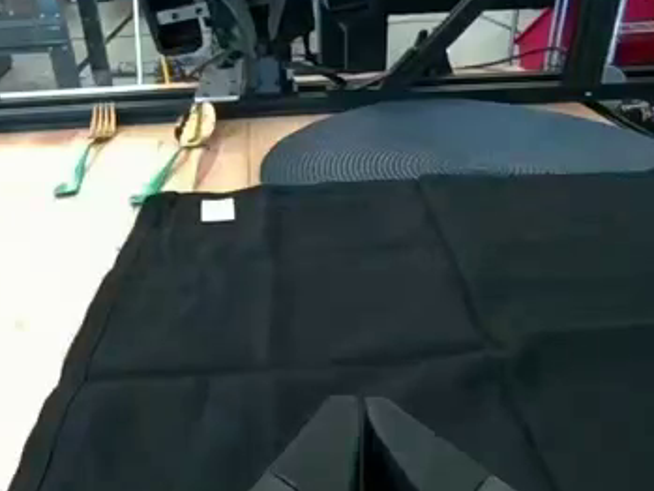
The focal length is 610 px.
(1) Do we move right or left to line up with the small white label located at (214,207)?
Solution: left
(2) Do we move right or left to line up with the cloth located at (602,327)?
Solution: right
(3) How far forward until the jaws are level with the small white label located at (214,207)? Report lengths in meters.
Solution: approximately 0.338 meters
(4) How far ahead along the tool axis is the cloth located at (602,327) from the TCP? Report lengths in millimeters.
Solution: approximately 194 millimeters
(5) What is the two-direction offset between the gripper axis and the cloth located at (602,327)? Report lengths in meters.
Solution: right by 0.142 meters, down by 0.056 meters
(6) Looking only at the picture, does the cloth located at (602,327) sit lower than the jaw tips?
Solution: no
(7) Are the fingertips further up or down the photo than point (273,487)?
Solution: up
